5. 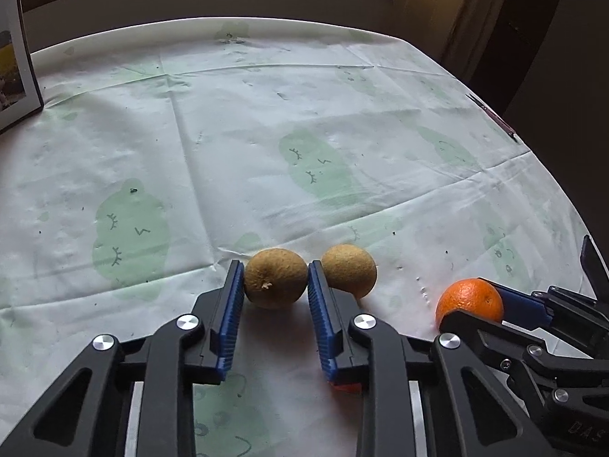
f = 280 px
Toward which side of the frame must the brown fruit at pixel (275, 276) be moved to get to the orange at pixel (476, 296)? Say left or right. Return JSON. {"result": "right"}
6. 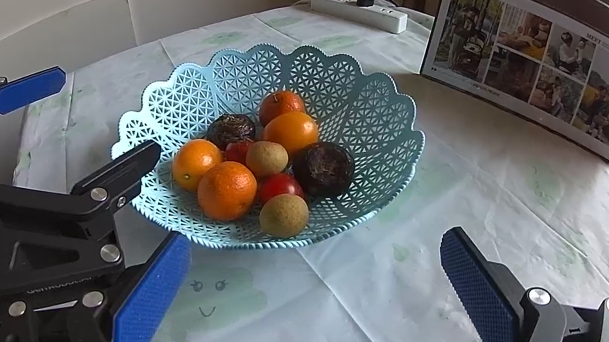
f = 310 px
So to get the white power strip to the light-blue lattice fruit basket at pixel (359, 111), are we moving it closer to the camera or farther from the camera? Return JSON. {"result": "closer"}
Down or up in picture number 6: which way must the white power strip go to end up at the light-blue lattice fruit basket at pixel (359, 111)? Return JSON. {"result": "down"}
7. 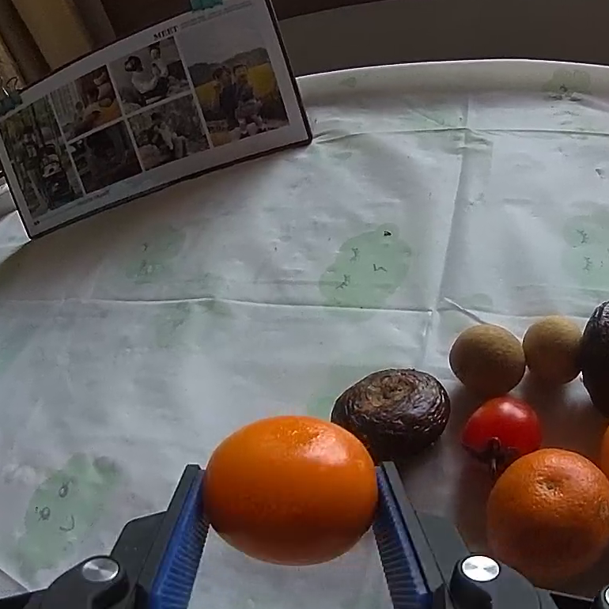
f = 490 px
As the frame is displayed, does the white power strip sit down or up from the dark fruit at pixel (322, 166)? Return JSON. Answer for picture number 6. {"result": "up"}
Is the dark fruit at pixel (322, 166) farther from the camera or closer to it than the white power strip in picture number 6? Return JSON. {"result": "closer"}
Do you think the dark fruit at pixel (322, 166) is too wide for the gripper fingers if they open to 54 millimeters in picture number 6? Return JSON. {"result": false}
